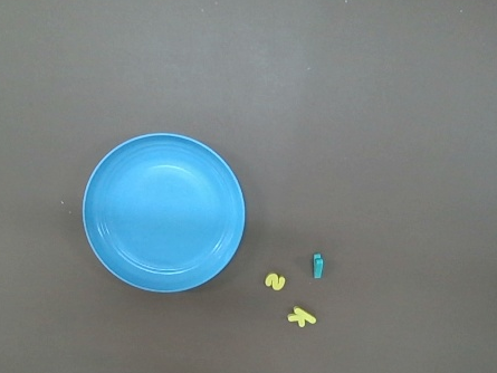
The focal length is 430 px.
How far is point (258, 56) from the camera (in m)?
0.518
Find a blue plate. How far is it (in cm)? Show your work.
Position in the image: (164, 212)
Endpoints: (83, 212), (245, 212)
Size in the image = 245 − 83 = 162 px
Real size ≈ 19.9 cm
Distance = focal length × real size / size in the image = 430 × 19.9 / 162 = 52.8 cm
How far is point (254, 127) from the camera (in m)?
0.534
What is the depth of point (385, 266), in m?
0.569
